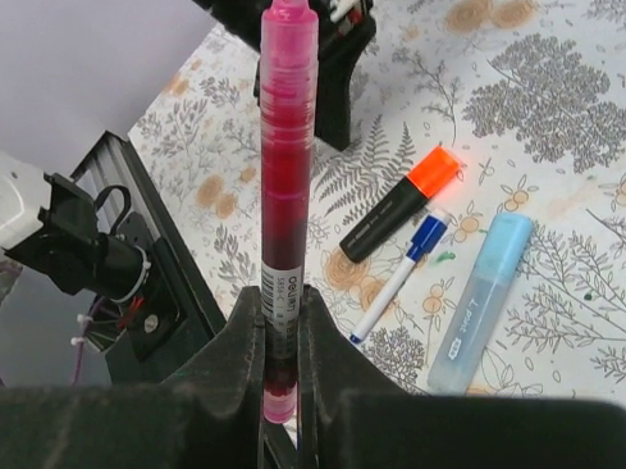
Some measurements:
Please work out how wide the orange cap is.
2.3 centimetres
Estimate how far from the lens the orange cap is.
36.0 centimetres
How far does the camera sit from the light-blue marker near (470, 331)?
29.8 centimetres
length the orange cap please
3.4 centimetres
